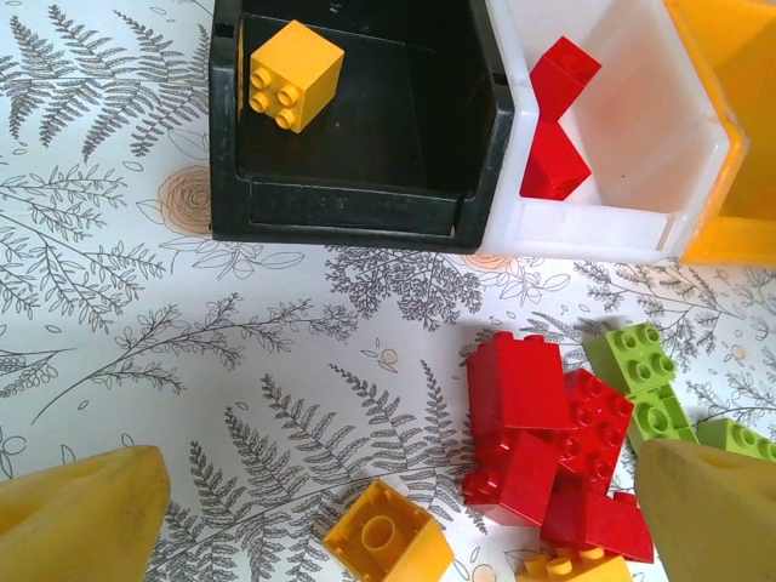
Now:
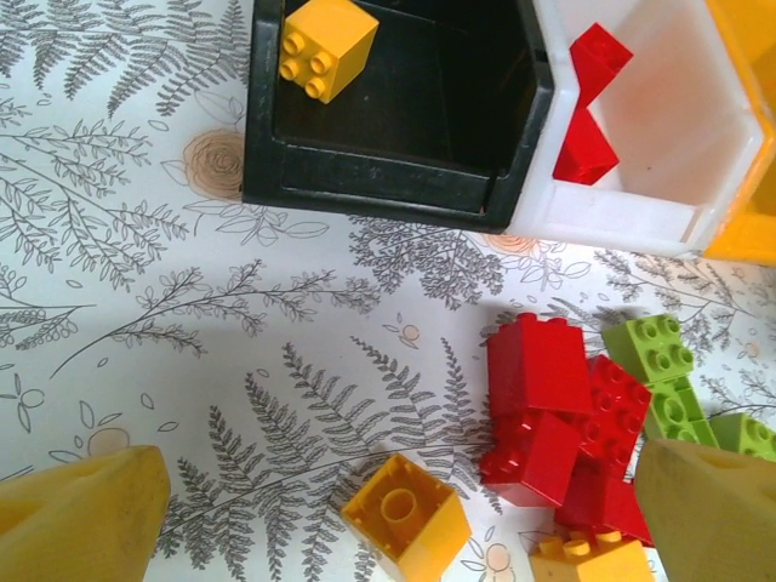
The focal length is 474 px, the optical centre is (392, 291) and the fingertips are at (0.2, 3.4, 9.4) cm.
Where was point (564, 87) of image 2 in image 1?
[524, 108]
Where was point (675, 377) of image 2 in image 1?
[658, 386]
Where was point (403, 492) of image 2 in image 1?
[383, 519]
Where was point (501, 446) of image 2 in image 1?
[482, 466]
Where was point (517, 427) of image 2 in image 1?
[495, 447]
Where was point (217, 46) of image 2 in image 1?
[189, 84]
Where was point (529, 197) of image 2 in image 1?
[498, 216]
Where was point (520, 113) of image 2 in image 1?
[485, 134]
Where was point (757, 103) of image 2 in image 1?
[722, 110]
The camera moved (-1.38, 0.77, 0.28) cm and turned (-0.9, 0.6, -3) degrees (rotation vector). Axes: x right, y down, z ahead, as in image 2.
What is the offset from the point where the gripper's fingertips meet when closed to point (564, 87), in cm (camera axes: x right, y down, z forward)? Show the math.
In image 1: (524, 108)
Lens distortion: small
Without the rotation = (524, 108) rotated by (0.9, -0.6, 3) degrees = (529, 107)
Parallax in x = 529 − 564 = -35 px
Pixels from centre = 529 − 392 = 137 px
Depth = (focal length × move right − pixels from centre × move ahead) / parallax = (474 × (-1.38) − 137 × 0.28) / (-35) = (-654.12 − 38.36) / (-35) = -692.48 / (-35) = 19.8 cm
Right of the camera = (x − centre x) × depth / focal length = (564 − 392) × 19.8 / 474 = 7.2 cm
Down from the camera = (y − centre y) × depth / focal length = (87 − 291) × 19.8 / 474 = -8.5 cm
From the fingertips = (right, down, depth) − fingertips = (7.2, -8.5, 19.8) − (0.2, 3.4, 9.4) = (7.0, -11.9, 10.4) cm
Between the fingers? no
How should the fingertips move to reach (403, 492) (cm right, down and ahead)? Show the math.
In image 1: (383, 519)
Lens distortion: small
Without the rotation = (383, 519) rotated by (0.9, -0.6, 3) degrees = (366, 509)
Parallax in x = 366 − 403 = -37 px
Pixels from centre = 366 − 392 = -26 px
Depth = (focal length × move right − pixels from centre × move ahead) / parallax = (474 × (-1.38) − (-26) × 0.28) / (-37) = (-654.12 − (-7.28)) / (-37) = -646.84 / (-37) = 17.5 cm
Right of the camera = (x − centre x) × depth / focal length = (403 − 392) × 17.5 / 474 = 0.4 cm
Down from the camera = (y − centre y) × depth / focal length = (492 − 291) × 17.5 / 474 = 7.4 cm
From the fingertips = (right, down, depth) − fingertips = (0.4, 7.4, 17.5) − (0.2, 3.4, 9.4) = (0.2, 4.0, 8.1) cm
Between the fingers? no
